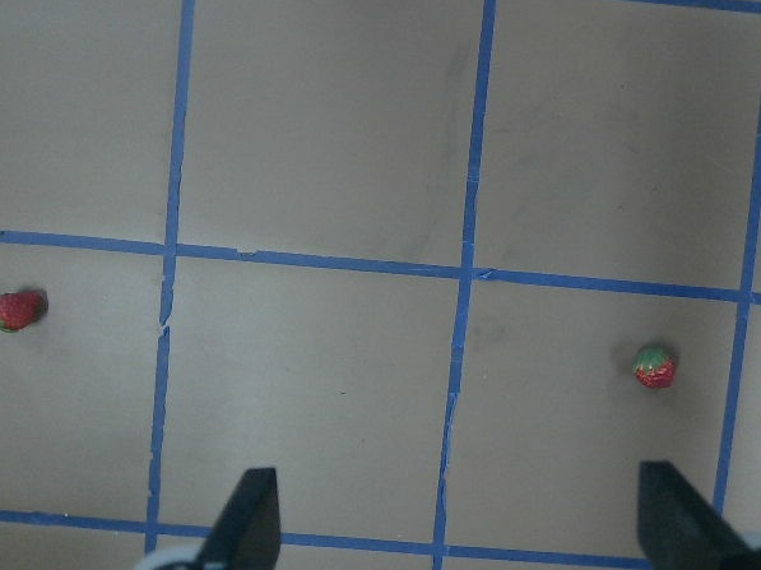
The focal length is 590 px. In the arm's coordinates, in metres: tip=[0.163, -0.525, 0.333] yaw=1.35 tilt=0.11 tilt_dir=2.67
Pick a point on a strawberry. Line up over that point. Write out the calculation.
Strawberry: at (23, 307)
Where the gripper would land: (418, 337)
Gap right in the picture ~ -0.311 m
Gap up in the picture ~ 0.032 m
Picture right, in the arm's axes = (cos(yaw), sin(yaw)) = (cos(1.35), sin(1.35)) = (0.219, 0.976)
Picture up, in the arm's axes = (-sin(yaw), cos(yaw)) = (-0.976, 0.219)
Move = gap right * picture right + gap up * picture up = -0.311 * (0.219, 0.976) + 0.032 * (-0.976, 0.219) = (-0.099, -0.297) m
Target = tip + move = (0.163, -0.525) + (-0.099, -0.297) = (0.064, -0.822) m
Distance to move = sqrt((-0.099)**2 + (-0.297)**2) = 0.313 m
Already lined up (within 0.02 m)? 0.313 >= 0.02, so no
